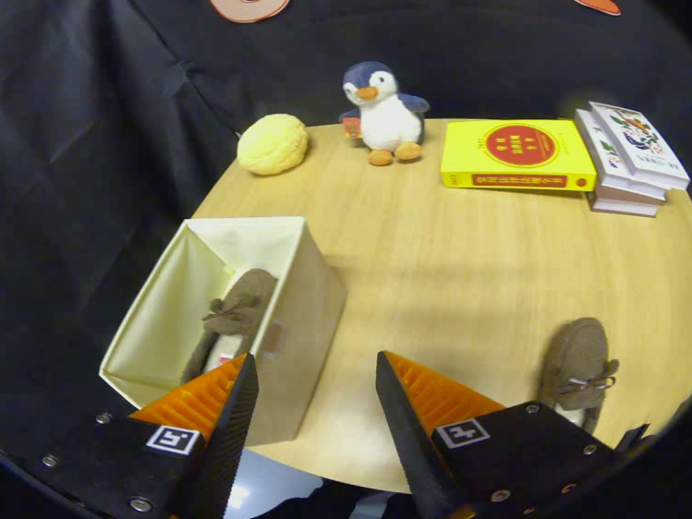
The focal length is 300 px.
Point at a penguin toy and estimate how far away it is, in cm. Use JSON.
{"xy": [382, 113], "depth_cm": 52.1}
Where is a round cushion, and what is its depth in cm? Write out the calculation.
Location: (273, 143)
Edges: (237, 145), (309, 145)
Apparent span = 309 − 237 = 72 px
Actual span ≈ 15.9 cm
Depth = focal length × actual span / apparent span = 300 × 15.9 / 72 = 66.2 cm
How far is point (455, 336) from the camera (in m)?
0.324
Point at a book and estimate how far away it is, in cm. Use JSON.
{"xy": [515, 154], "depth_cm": 40.4}
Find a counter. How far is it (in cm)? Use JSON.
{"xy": [449, 279], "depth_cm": 37.9}
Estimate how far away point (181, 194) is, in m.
1.060
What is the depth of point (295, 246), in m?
0.280
